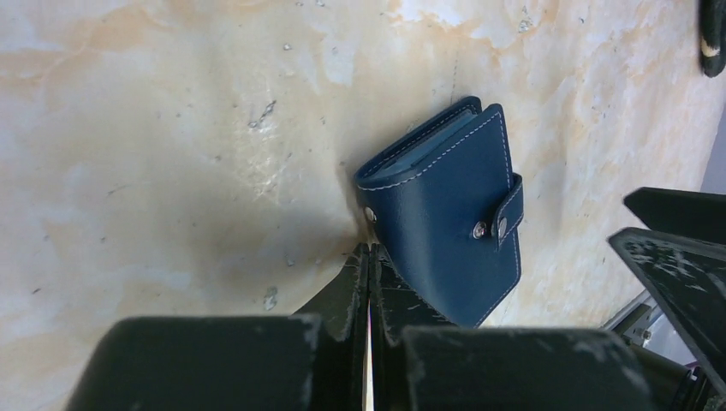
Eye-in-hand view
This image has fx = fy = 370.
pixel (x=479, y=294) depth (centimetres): 18
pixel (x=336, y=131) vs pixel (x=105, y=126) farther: pixel (x=336, y=131)
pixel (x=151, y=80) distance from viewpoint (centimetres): 10
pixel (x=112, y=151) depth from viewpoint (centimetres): 9
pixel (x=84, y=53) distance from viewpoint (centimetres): 9
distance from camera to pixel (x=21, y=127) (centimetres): 8
